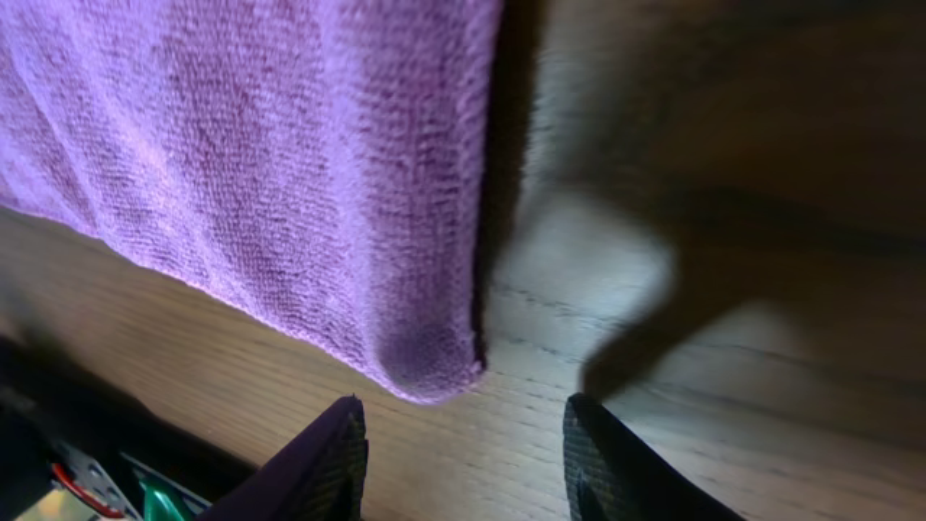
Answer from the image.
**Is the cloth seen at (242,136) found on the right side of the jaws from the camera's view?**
no

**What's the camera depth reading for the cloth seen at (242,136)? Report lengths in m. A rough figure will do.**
about 0.10 metres

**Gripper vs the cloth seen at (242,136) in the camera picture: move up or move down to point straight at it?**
up

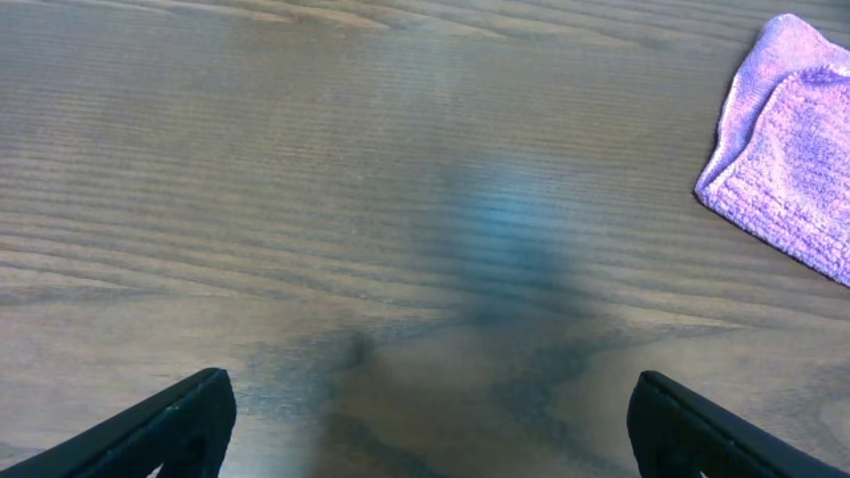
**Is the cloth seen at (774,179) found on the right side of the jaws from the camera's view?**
yes

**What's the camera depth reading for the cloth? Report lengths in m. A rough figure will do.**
about 0.22 metres

